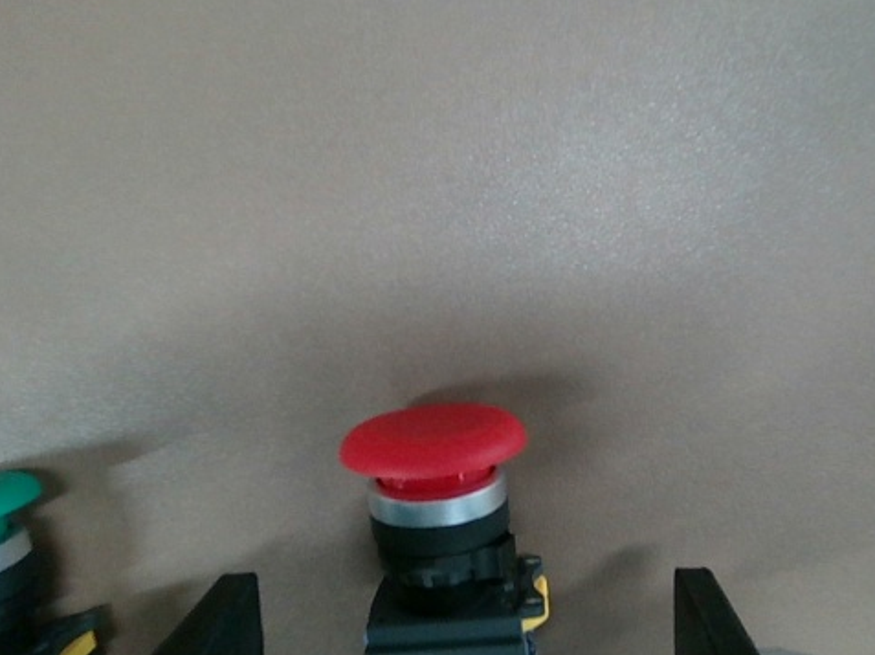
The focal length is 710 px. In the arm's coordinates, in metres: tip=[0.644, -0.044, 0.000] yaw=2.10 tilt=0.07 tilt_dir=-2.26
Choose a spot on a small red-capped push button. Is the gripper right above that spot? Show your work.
Small red-capped push button: pixel (433, 518)
Spot straight below the gripper: (467, 584)
Offset right in the image: about -0.006 m
Offset up in the image: about 0.019 m
Image right, in the arm's axes = (cos(yaw), sin(yaw)) = (cos(2.10), sin(2.10)) = (-0.505, 0.863)
Image up, in the arm's axes = (-sin(yaw), cos(yaw)) = (-0.863, -0.505)
Move = offset right * image right + offset up * image up = -0.006 * (-0.505, 0.863) + 0.019 * (-0.863, -0.505) = (-0.013, -0.015) m
Target = tip + move = (0.644, -0.044) + (-0.013, -0.015) = (0.631, -0.059) m
Length of the move = sqrt((-0.013)^2 + (-0.015)^2) = 0.01985 m
Lined up (within 0.02 m)? 0.01985 < 0.02, so yes
